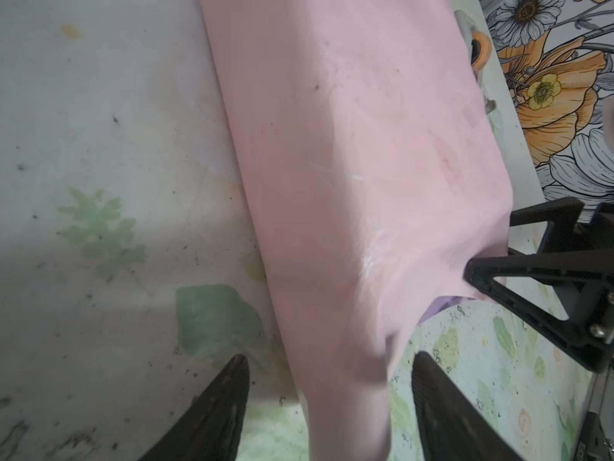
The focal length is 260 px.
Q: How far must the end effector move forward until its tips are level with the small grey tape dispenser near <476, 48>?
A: 28.0 centimetres
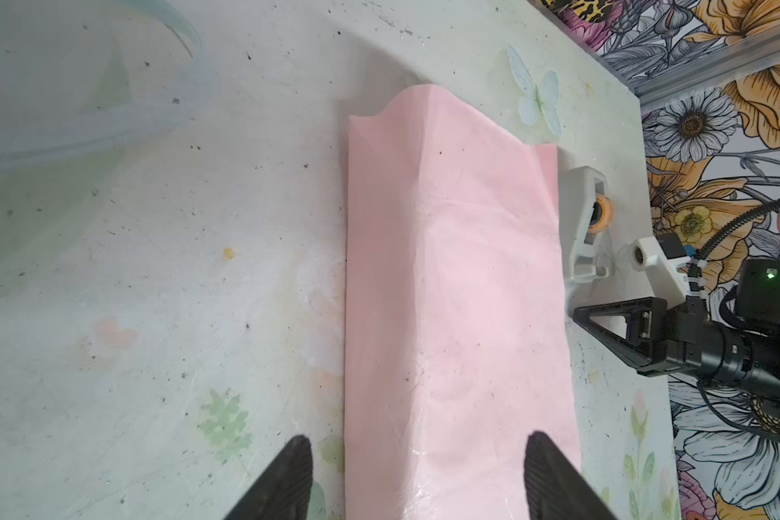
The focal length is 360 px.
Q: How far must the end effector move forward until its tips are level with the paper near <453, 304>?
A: 9.7 centimetres
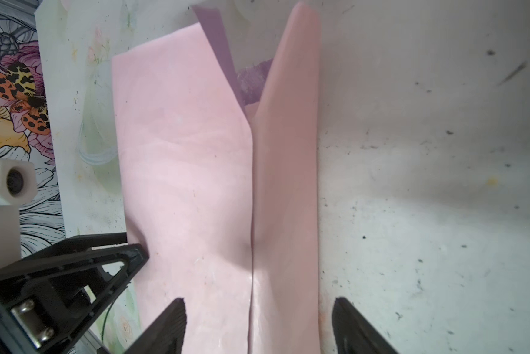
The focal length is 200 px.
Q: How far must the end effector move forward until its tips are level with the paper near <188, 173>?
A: 4.6 centimetres
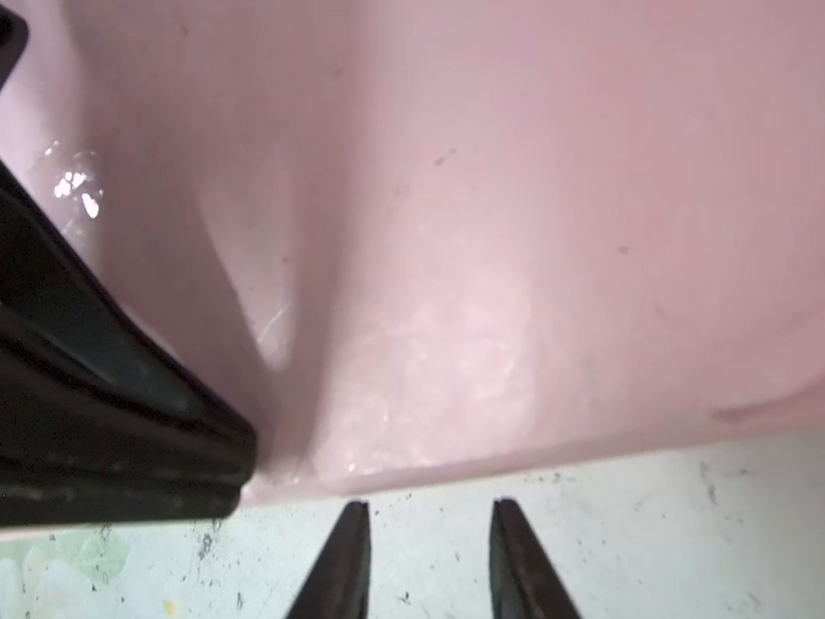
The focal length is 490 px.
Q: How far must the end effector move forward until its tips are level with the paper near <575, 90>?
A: 0.7 centimetres
